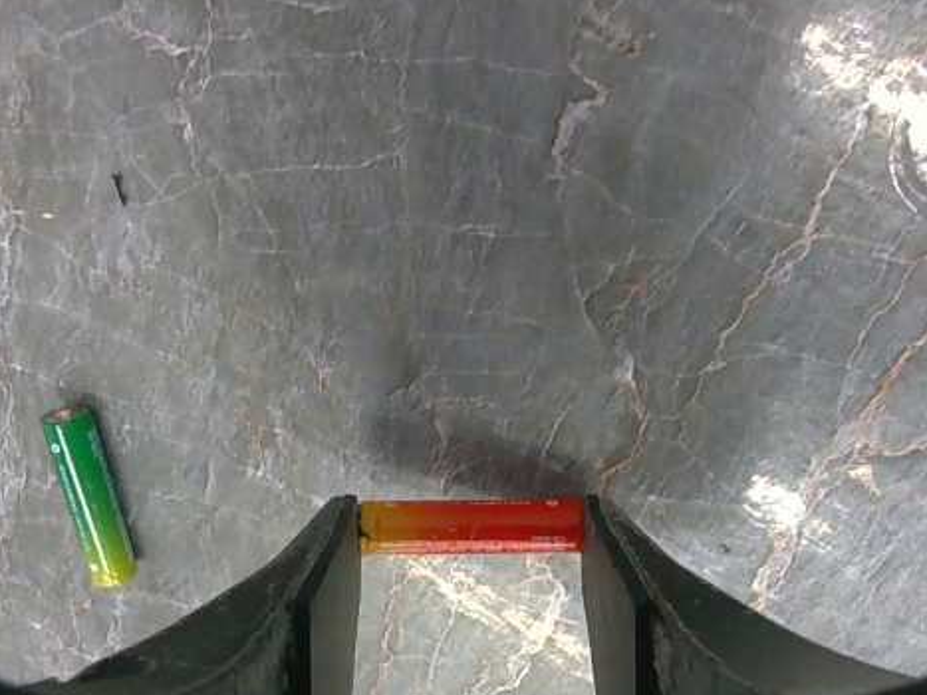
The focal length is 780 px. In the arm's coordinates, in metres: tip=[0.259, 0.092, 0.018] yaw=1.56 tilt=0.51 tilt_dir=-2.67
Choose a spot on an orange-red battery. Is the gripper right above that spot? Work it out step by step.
Orange-red battery: at (473, 525)
Where the gripper would land: (473, 521)
Error right in the picture ≈ 0.001 m
Error up in the picture ≈ 0.001 m
Picture right, in the arm's axes = (cos(yaw), sin(yaw)) = (cos(1.56), sin(1.56)) = (0.011, 1.000)
Picture up, in the arm's axes = (-sin(yaw), cos(yaw)) = (-1.000, 0.011)
Move = error right × picture right + error up × picture up = 0.001 × (0.011, 1.000) + 0.001 × (-1.000, 0.011) = (-0.001, 0.001) m
Target = tip + move = (0.259, 0.092) + (-0.001, 0.001) = (0.258, 0.093) m
Distance to move = √((-0.001)² + 0.001²) = 0.001 m
Lined up (within 0.02 m)? 0.001 < 0.02, so yes
